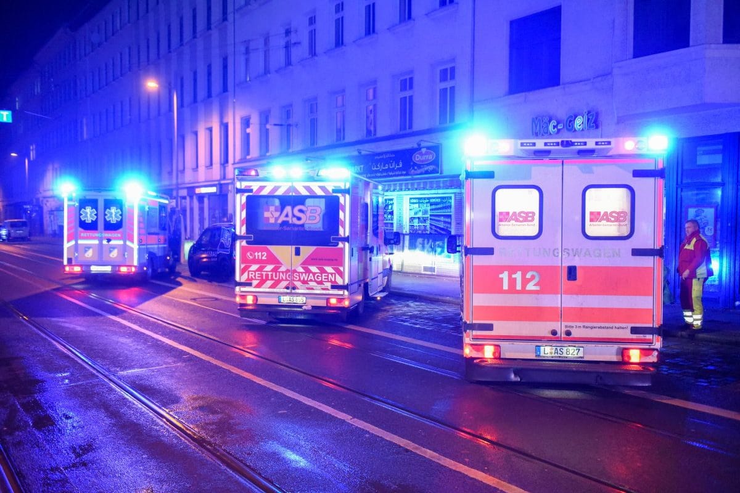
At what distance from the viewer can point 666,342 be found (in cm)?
1091

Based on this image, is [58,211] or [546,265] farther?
[58,211]

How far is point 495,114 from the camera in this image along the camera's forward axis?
747 inches

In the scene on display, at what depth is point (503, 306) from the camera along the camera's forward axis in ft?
23.5

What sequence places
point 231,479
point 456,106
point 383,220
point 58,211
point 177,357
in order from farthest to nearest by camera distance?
point 58,211 > point 456,106 > point 383,220 > point 177,357 > point 231,479

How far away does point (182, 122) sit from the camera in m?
39.7

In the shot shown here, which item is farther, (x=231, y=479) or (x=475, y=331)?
(x=475, y=331)

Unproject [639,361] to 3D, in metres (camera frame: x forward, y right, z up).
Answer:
(6.96, 2.89, -1.23)

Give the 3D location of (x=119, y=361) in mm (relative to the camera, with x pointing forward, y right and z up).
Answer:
(8867, -3419, -1569)

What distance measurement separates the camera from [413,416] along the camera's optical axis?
6.46m

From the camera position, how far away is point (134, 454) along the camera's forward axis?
212 inches

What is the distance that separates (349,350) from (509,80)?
11848 millimetres

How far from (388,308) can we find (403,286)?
4.23 meters

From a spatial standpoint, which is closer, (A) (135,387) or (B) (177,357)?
(A) (135,387)

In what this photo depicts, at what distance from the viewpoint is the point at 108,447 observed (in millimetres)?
5547

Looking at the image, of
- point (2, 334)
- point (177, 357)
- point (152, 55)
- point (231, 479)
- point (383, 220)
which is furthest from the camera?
point (152, 55)

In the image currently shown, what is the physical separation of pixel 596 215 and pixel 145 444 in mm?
5049

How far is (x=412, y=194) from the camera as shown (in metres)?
23.2

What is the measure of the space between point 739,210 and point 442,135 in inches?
383

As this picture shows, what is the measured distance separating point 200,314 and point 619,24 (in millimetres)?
11700

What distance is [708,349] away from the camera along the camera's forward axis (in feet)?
33.8

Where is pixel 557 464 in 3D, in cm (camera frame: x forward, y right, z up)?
(517, 149, -174)

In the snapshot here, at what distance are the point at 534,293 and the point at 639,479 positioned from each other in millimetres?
2582
